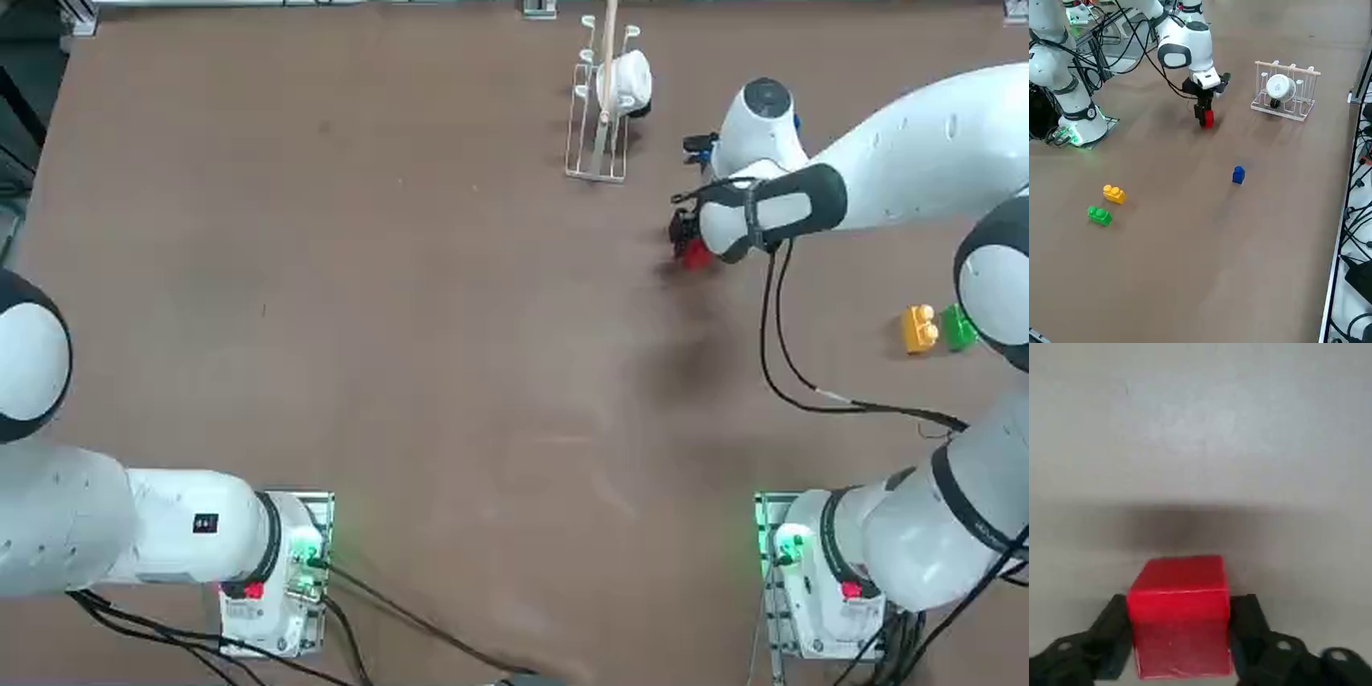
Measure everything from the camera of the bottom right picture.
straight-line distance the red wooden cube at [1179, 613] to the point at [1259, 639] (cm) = 3.6
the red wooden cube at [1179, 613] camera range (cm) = 11.9
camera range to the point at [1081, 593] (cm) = 17.9
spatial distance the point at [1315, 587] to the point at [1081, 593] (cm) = 15.1
